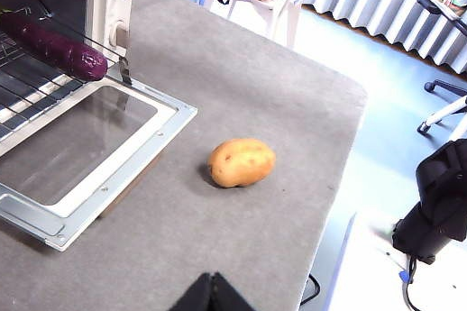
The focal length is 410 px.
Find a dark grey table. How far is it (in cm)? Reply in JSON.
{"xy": [187, 213], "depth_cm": 50.6}
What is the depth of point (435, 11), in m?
2.421
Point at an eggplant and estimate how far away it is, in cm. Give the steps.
Pixel: (51, 45)
Endpoints: (44, 61), (59, 31)
Size in the image = √((59 − 44)² + (61 − 31)²) = 34 px
True size ≈ 3.9 cm
Distance = focal length × true size ÷ size in the image = 410 × 3.9 ÷ 34 = 47.0 cm
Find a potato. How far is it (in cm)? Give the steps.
Pixel: (242, 161)
Endpoints: (207, 165), (275, 159)
Size in the image = √((275 − 207)² + (165 − 159)²) = 68 px
True size ≈ 9.0 cm
Distance = focal length × true size ÷ size in the image = 410 × 9.0 ÷ 68 = 54.3 cm
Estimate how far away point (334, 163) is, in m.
0.647
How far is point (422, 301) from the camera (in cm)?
49.8
